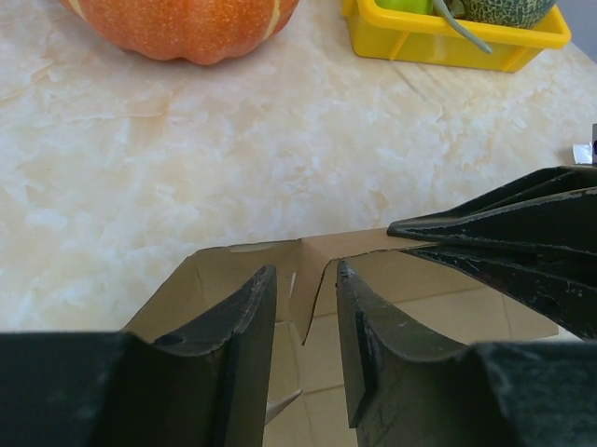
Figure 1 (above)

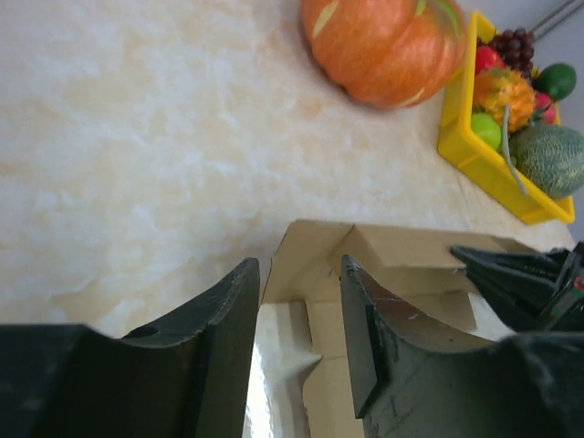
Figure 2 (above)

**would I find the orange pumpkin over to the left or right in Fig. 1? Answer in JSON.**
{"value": "left"}

